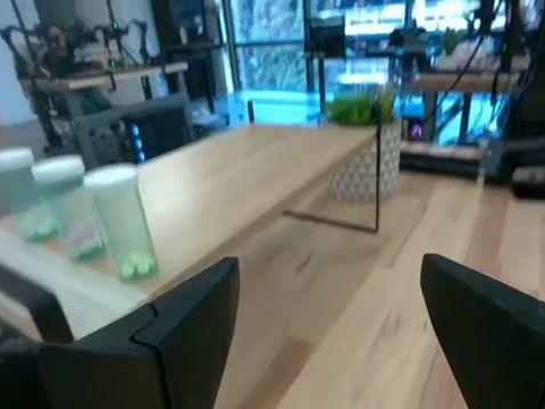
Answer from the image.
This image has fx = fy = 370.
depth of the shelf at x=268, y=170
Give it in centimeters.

36.2 centimeters.

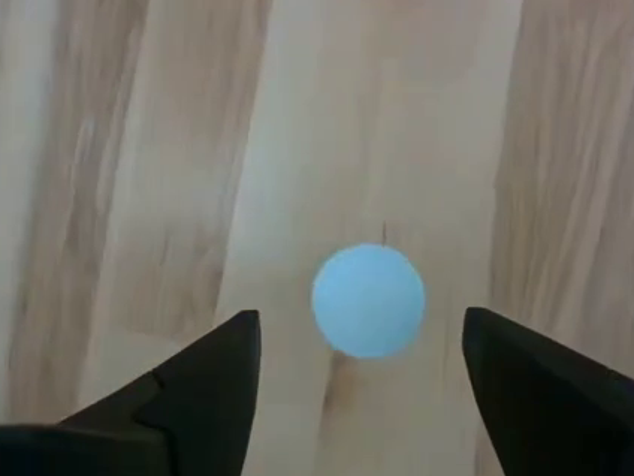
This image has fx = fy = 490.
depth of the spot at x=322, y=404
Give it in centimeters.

17.1 centimeters.

